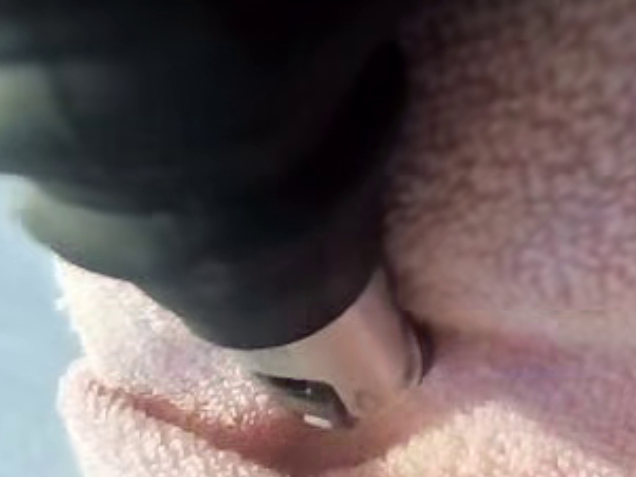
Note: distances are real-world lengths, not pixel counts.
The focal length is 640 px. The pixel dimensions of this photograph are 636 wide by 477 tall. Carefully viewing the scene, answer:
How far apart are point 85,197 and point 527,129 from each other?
0.156 feet

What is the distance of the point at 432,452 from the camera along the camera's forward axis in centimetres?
8.9

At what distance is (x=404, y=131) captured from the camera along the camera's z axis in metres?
0.079

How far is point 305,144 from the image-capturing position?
0.065 meters

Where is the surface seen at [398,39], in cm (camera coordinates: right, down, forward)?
(0.9, -2.3, 7.4)

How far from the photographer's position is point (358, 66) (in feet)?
0.217

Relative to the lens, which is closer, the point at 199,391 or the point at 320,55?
the point at 320,55

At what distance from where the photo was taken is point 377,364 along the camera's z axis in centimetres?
8.3

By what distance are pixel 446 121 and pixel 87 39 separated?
41 mm

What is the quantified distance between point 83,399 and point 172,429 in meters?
0.019

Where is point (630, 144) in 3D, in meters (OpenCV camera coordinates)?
(0.035, -0.011, 0.069)

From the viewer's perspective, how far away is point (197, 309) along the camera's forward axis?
2.99 inches

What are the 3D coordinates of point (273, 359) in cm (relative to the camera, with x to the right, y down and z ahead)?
(-0.6, 1.5, 8.1)

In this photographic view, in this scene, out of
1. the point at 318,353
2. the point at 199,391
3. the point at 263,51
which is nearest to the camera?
the point at 263,51

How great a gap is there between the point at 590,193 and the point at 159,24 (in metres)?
0.049

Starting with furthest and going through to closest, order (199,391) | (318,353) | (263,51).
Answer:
(199,391) → (318,353) → (263,51)

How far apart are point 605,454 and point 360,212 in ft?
0.150

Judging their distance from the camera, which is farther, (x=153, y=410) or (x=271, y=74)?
(x=153, y=410)

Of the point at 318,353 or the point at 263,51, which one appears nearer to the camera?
the point at 263,51

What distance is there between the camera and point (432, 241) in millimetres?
80

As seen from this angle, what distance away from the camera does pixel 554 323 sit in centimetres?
7.7

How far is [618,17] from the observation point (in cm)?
6.6

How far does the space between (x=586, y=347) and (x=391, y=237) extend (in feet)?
0.095
